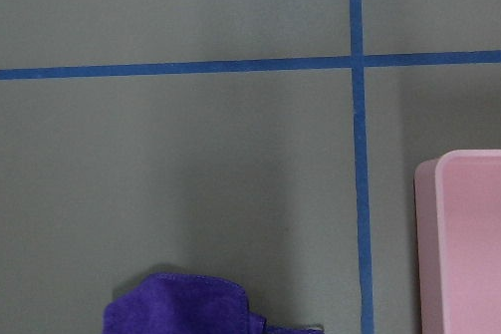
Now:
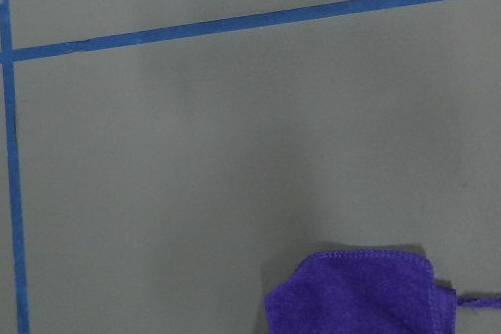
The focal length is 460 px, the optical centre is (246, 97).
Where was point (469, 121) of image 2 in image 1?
[297, 174]
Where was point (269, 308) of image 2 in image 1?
[106, 315]
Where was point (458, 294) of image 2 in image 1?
[269, 322]
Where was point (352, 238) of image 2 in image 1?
[189, 264]
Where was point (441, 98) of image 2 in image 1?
[277, 152]
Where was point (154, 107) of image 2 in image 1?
[44, 133]
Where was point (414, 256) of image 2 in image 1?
[235, 285]
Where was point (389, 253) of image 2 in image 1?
[216, 280]
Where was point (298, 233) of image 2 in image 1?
[146, 254]
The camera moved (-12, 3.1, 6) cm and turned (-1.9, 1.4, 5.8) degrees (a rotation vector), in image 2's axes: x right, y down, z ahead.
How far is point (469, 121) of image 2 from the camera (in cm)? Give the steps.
In image 1: (297, 174)
Lens distortion: small
With the camera's turn undone = (297, 174) rotated by (1.9, -1.4, -5.8) degrees = (292, 153)
Shift in x = 292 - 469 = -177 px
Pixels from centre = 292 - 246 = 46 px
Depth = (focal length * move right - pixels from centre * move ahead) / shift = (460 * (-12) - 46 * 6) / (-177) = (-5520 - 276) / (-177) = -5796 / (-177) = 32.7 cm
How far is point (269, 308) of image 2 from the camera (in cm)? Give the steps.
In image 1: (106, 315)
Lens distortion: small
With the camera's turn undone = (106, 315) rotated by (1.9, -1.4, -5.8) degrees = (118, 311)
Shift in x = 118 - 269 = -151 px
Pixels from centre = 118 - 246 = -128 px
Depth = (focal length * move right - pixels from centre * move ahead) / shift = (460 * (-12) - (-128) * 6) / (-151) = (-5520 - (-768)) / (-151) = -4752 / (-151) = 31.5 cm
